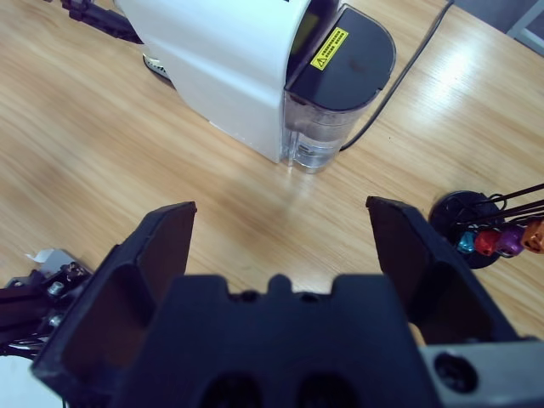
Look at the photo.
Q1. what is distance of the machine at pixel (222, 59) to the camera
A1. That's 22.5 centimetres.

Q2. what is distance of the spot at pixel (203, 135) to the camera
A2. That's 38.5 centimetres.

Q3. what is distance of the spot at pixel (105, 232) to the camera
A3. That's 35.8 centimetres.

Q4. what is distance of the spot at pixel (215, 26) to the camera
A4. That's 19.9 centimetres.

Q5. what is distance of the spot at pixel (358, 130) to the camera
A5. That's 38.7 centimetres.

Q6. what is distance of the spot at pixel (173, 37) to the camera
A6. That's 23.9 centimetres.

